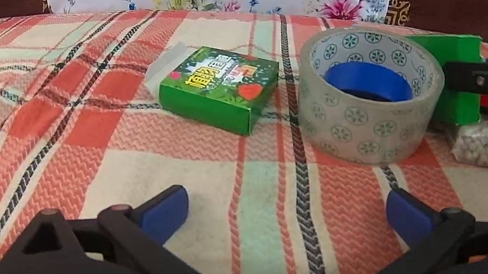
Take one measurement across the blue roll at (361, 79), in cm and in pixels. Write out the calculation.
Real size ≈ 5.6 cm
Edge pixels: (325, 72), (411, 89)
Size in pixels = √((411 − 325)² + (89 − 72)²) = 88 px
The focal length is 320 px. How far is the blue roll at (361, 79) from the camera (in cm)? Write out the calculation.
Depth = focal length × real size / size in pixels = 320 × 5.6 / 88 = 20.4 cm
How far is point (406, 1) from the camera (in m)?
0.395
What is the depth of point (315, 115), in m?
0.177
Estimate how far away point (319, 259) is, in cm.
12.4
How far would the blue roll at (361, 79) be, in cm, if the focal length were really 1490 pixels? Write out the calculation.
Depth = focal length × real size / size in pixels = 1490 × 5.6 / 88 = 94.8 cm
